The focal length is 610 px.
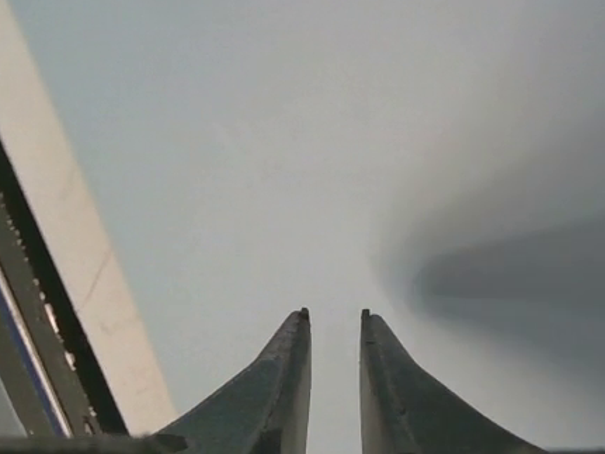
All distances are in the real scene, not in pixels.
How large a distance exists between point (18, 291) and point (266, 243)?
22.3 cm

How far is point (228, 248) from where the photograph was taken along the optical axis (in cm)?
21.2

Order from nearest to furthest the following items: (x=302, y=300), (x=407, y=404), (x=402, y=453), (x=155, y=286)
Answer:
(x=402, y=453), (x=407, y=404), (x=302, y=300), (x=155, y=286)

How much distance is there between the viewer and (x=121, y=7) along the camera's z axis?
21.5 centimetres

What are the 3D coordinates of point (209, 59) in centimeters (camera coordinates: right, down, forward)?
(-2.8, -5.1, 19.1)

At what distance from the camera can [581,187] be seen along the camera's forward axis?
0.123 m

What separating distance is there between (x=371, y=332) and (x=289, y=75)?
0.264 ft

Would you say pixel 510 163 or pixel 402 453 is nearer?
pixel 402 453

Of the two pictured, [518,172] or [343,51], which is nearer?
[518,172]

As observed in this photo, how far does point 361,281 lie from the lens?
0.174 metres

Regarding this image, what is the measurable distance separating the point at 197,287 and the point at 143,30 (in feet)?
0.305

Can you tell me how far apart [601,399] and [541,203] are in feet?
0.156

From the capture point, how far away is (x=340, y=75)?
0.159 m

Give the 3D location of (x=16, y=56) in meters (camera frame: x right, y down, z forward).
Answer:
(-0.127, -0.075, 0.280)

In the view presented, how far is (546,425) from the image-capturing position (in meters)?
0.144

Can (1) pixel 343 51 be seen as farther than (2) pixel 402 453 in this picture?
Yes

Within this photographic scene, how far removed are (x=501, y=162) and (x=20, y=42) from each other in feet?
0.744

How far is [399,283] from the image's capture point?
0.538ft

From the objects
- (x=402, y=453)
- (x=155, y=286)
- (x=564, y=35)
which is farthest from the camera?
(x=155, y=286)

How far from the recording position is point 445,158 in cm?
14.4

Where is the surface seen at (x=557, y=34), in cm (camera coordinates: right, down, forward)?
(5.1, -3.8, 11.8)

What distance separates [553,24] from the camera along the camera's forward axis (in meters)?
0.119

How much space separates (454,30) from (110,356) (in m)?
0.239
